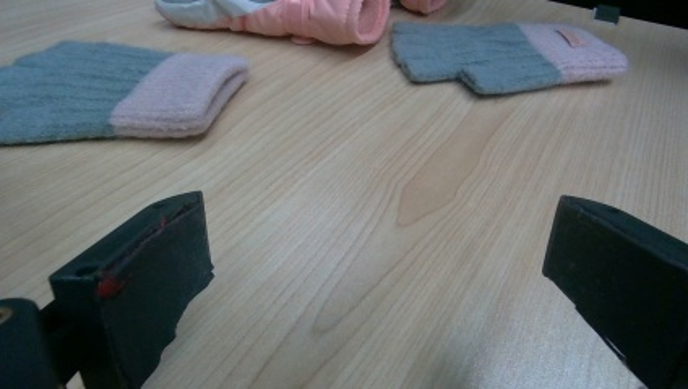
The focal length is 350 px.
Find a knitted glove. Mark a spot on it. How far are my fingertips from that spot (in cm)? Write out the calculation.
Where the fingertips would meet: at (374, 218), depth ≈ 11.4 cm
Knitted glove: at (507, 59), depth ≈ 25.1 cm
Ahead = object depth - fingertip depth = 25.1 - 11.4 = 13.7 cm
Right of the fingertips ≈ 10.7 cm
Down from the fingertips ≈ -10.5 cm
Distance = √(ahead² + right² + down²) = √(13.7² + 10.7² + (-10.5)²) = 20.3 cm
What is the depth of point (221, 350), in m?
0.12
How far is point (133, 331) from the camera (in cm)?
6.2
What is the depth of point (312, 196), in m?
0.17
